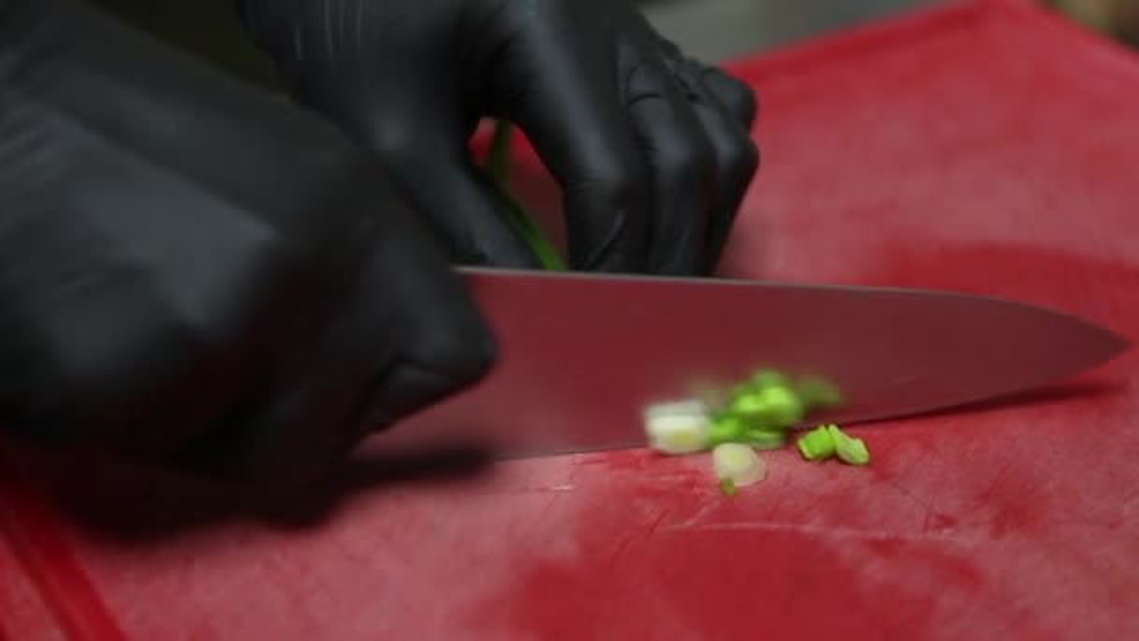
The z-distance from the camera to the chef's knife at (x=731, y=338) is 19 inches.
